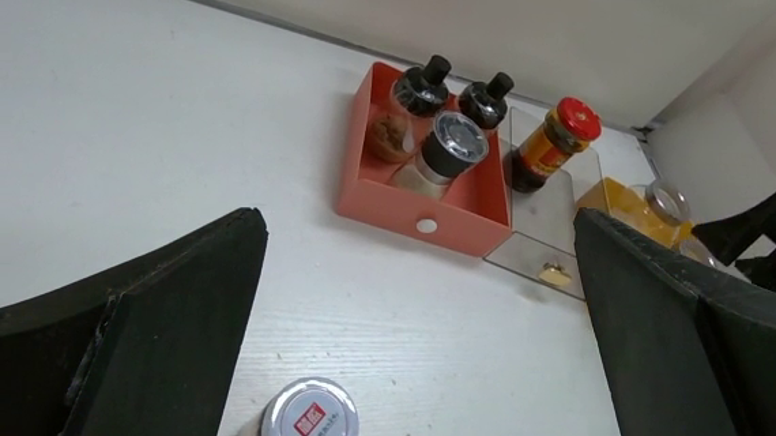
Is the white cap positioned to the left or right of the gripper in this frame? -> left
